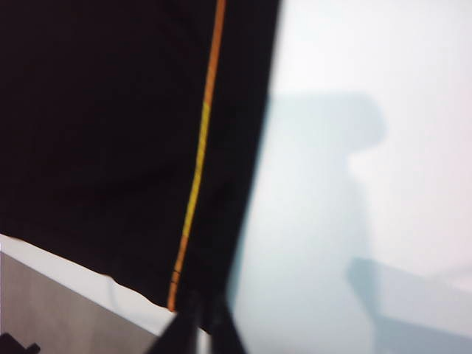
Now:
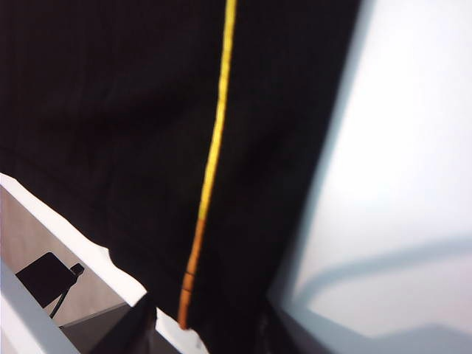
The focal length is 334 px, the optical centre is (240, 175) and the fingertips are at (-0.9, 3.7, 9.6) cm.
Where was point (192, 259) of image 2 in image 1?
[178, 262]
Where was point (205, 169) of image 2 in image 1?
[187, 206]
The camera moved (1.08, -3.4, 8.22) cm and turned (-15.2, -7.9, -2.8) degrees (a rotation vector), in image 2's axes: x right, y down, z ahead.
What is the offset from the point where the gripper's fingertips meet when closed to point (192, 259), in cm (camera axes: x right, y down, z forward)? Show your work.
Match in image 1: (178, 262)
Lens distortion: small
Corrected for the turn = (178, 262) rotated by (15.2, 7.9, 2.8) degrees = (224, 169)
Disparity in y = 169 - 259 = -90 px
Pixels from centre = 169 - 175 = -6 px
Depth = (focal length * move down - pixels from centre * move ahead) / disparity = (334 * (-3.4) - (-6) * 8.22) / (-90) = (-1135.6 - (-49.32)) / (-90) = -1086.28 / (-90) = 12.1 cm
Right of the camera = (x - centre x) * depth / focal length = (192 - 240) * 12.1 / 334 = -1.7 cm
Down from the camera = (y - centre y) * depth / focal length = (259 - 175) * 12.1 / 334 = 3.0 cm
Offset = (right, down, depth) - fingertips = (-1.7, 3.0, 12.1) - (-0.9, 3.7, 9.6) = (-0.8, -0.7, 2.5) cm
Between the fingers? no
